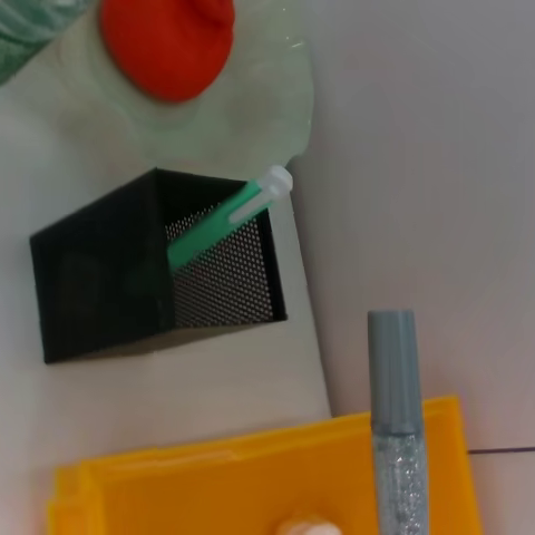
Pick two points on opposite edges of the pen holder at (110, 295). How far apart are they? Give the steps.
Real size ≈ 12.6 cm
Opposite edges: (36, 281), (272, 239)
Size in pixels = √((272 - 36)² + (281 - 239)²) = 240 px
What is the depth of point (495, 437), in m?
0.429
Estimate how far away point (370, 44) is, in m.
0.484
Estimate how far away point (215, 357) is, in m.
0.437
